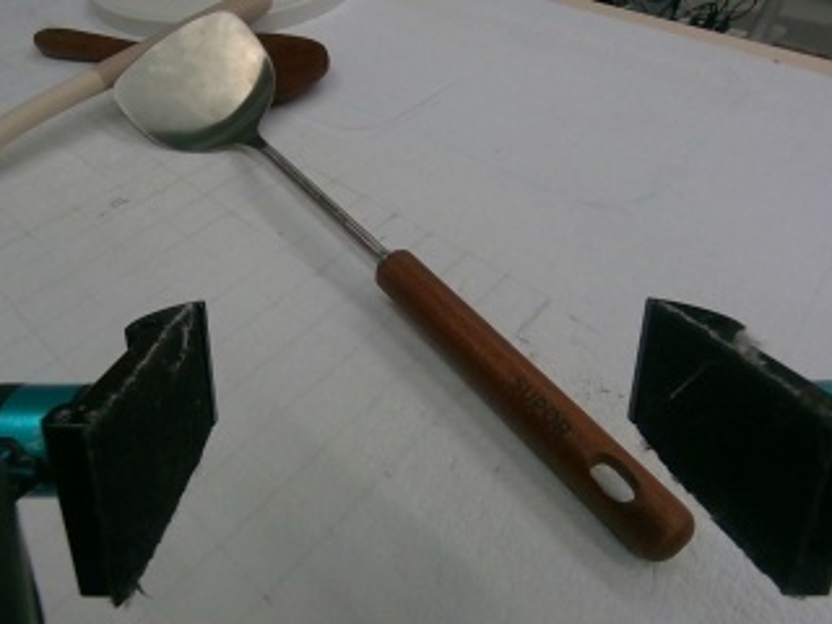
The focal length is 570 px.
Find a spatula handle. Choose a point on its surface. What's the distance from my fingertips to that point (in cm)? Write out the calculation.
Where the fingertips would meet: at (409, 343), depth ≈ 11.2 cm
Spatula handle: at (529, 391), depth ≈ 16.9 cm
Forward = object depth - fingertip depth = 16.9 - 11.2 = 5.7 cm
Right of the fingertips ≈ 4.0 cm
Down from the fingertips ≈ 1.8 cm
Total distance = √(forward² + right² + down²) = √(5.7² + 4.0² + 1.8²) = 7.2 cm
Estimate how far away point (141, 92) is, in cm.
30.6
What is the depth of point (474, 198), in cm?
25.9
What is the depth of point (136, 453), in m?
0.073
